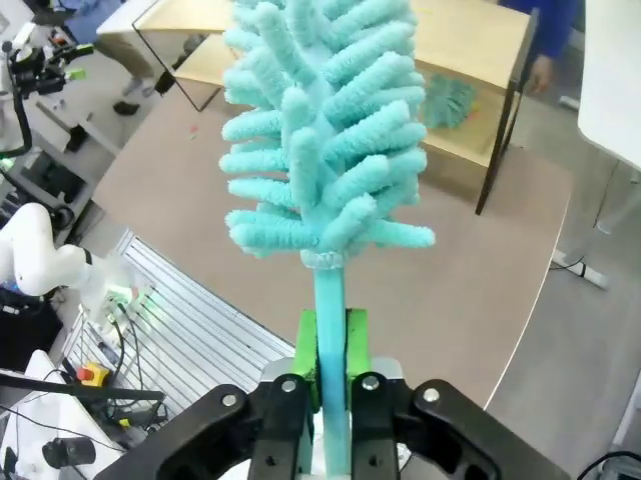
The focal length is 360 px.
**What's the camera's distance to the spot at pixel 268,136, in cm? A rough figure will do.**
About 11 centimetres from the camera.

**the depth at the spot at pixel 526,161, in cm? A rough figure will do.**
Roughly 67 centimetres from the viewpoint.

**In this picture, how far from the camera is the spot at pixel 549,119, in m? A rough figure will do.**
Somewhere near 1.60 metres.

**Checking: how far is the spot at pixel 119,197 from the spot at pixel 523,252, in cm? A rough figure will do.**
That's roughly 104 centimetres.

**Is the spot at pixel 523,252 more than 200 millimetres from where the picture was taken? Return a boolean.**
True

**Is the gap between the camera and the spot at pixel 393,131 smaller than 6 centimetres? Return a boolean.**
False

